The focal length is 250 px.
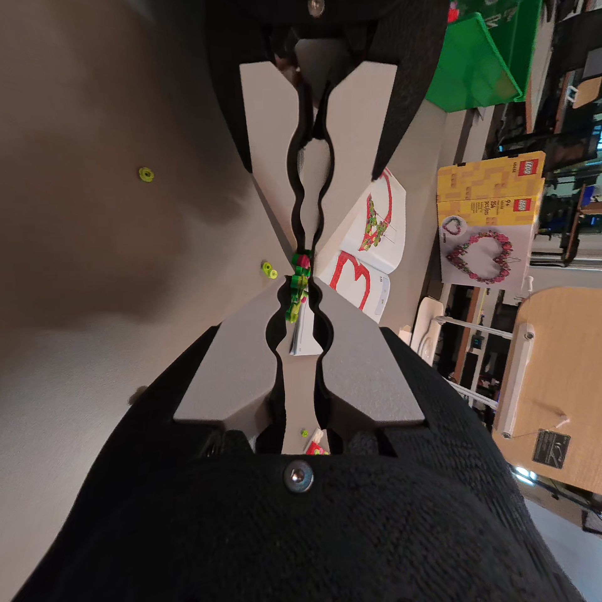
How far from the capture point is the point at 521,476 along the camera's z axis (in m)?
2.995

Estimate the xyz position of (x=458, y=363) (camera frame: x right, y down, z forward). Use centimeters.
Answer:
(94.6, 37.5, 151.3)

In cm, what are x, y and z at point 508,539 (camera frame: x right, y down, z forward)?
(3.5, 4.1, 4.3)

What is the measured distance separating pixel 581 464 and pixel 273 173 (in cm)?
66.0

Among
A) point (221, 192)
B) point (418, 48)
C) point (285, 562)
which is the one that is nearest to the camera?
point (285, 562)

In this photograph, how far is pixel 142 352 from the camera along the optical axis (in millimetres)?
164

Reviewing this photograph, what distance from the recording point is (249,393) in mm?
71

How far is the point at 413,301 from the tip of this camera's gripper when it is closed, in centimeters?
38.8

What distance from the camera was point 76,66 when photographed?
12.2cm

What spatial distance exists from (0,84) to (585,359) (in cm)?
65.6

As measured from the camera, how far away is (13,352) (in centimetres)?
12.4

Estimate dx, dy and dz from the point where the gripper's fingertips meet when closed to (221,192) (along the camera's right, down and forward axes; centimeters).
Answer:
(-5.7, -6.5, 3.0)

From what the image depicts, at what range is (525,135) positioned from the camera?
339.1cm

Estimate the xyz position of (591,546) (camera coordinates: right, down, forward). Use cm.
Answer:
(546.8, 462.4, 475.4)

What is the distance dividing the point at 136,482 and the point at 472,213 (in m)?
0.552

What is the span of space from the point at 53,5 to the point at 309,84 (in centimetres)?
11.9

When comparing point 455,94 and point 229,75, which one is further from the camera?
point 455,94

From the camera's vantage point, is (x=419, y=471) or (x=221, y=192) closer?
(x=419, y=471)

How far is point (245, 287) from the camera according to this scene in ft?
0.695

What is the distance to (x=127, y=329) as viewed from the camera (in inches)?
6.15

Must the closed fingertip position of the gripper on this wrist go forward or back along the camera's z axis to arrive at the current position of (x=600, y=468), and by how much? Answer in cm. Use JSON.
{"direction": "forward", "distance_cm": 25.8}

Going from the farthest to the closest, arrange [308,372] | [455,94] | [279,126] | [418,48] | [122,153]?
[455,94]
[308,372]
[122,153]
[279,126]
[418,48]

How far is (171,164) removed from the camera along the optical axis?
0.518ft

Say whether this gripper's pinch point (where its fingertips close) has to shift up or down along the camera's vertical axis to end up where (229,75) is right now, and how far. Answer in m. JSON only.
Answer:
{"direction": "up", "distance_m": 0.081}

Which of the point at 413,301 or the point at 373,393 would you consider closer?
the point at 373,393

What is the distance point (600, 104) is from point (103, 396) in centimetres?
556.5

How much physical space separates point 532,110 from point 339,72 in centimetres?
280.4
